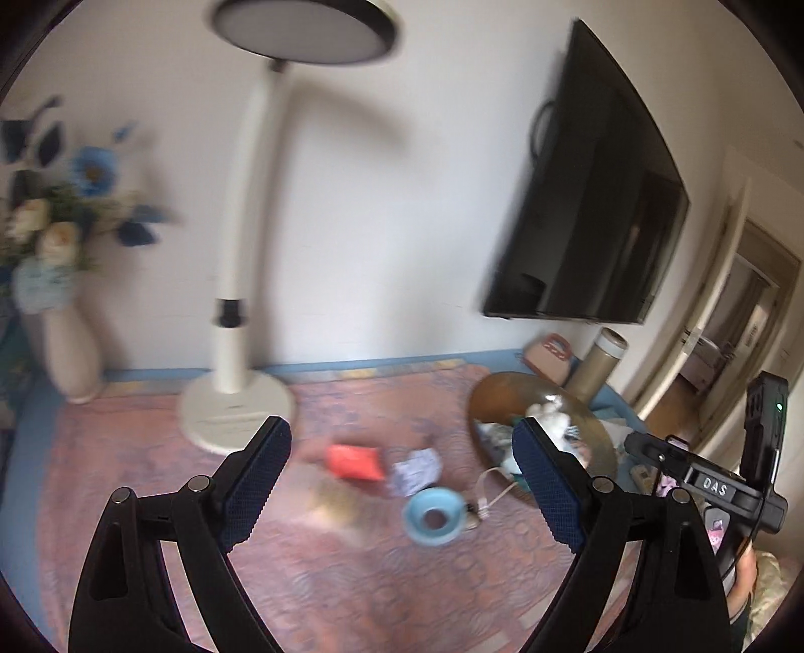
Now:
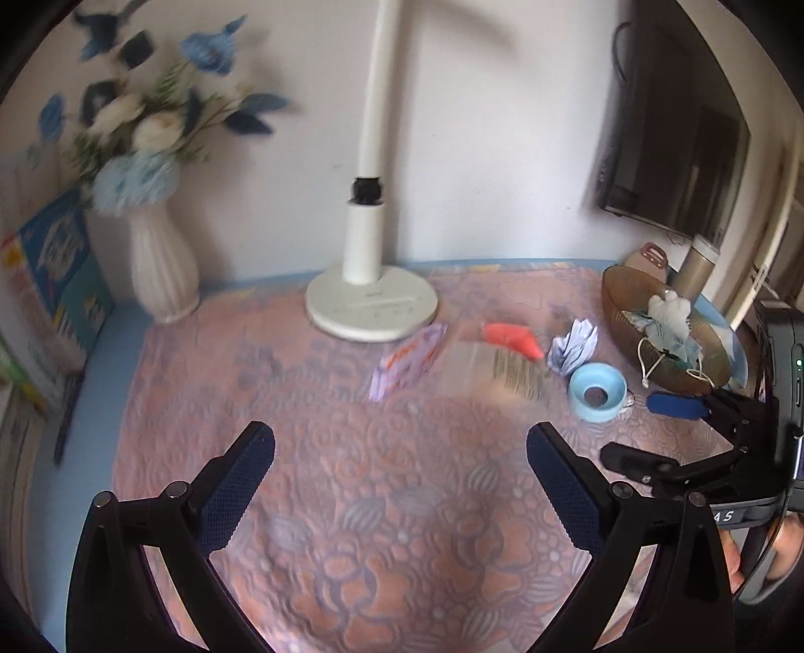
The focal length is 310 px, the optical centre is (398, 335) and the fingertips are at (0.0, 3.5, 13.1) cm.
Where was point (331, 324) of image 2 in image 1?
[194, 435]
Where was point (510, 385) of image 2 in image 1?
[332, 513]
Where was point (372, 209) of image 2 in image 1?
[235, 330]
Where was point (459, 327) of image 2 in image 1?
[305, 446]
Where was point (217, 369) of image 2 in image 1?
[108, 461]
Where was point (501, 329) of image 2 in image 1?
[343, 451]
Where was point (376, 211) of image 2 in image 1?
[240, 331]
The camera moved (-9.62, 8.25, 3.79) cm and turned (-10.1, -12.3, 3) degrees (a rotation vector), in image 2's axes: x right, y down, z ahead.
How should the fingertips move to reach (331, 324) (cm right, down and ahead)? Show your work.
Same point in image 1: (194, 435)
Lens distortion: too large to triangulate
Depth by eye ≈ 31.4 cm
Right of the camera = (x − centre x) × depth / focal length = (331 − 398) × 31.4 / 310 = -6.8 cm
Down from the camera = (y − centre y) × depth / focal length = (324 − 335) × 31.4 / 310 = -1.1 cm
Offset = (right, down, depth) − fingertips = (-6.8, -1.1, 31.4) − (0.0, 3.5, 13.1) = (-6.8, -4.6, 18.3) cm
Between the fingers? no
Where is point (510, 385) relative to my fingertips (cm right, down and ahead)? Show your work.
Same point in image 1: (332, 513)
Lens distortion: too large to triangulate
Depth by eye ≈ 24.7 cm
Right of the camera ≈ 9.5 cm
Down from the camera ≈ 4.2 cm
Offset = (right, down, depth) − fingertips = (9.5, 4.2, 24.7) − (0.0, 3.5, 13.1) = (9.5, 0.7, 11.6) cm
Between the fingers? no
